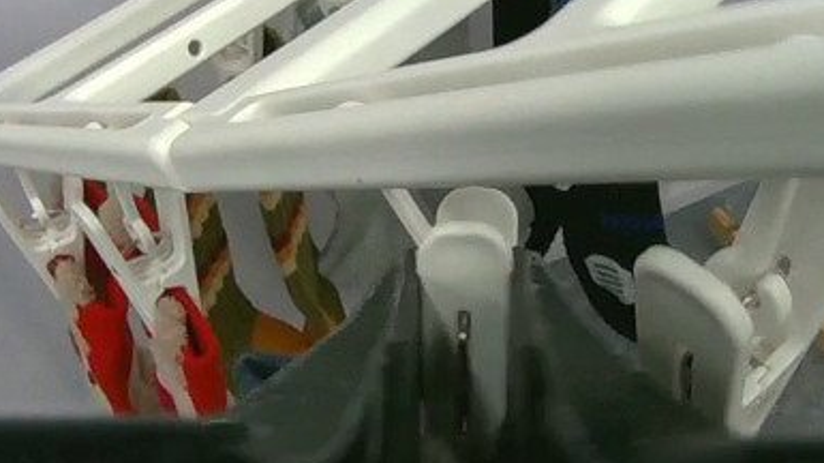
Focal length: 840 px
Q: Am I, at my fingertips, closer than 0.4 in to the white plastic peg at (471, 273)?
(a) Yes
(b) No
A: b
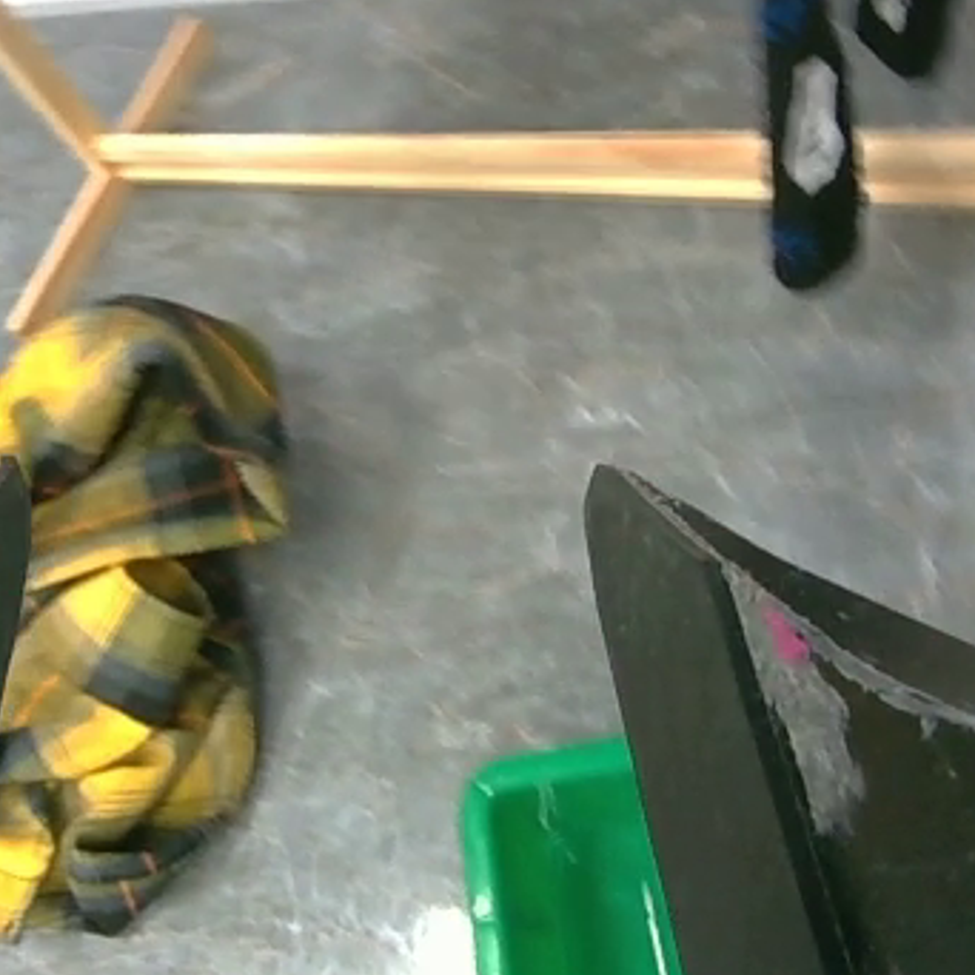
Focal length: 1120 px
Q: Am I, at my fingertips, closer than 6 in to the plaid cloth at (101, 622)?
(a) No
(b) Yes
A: a
